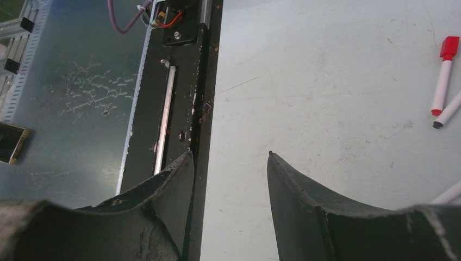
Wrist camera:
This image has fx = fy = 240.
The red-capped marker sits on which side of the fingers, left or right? right
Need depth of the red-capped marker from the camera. 28.8cm
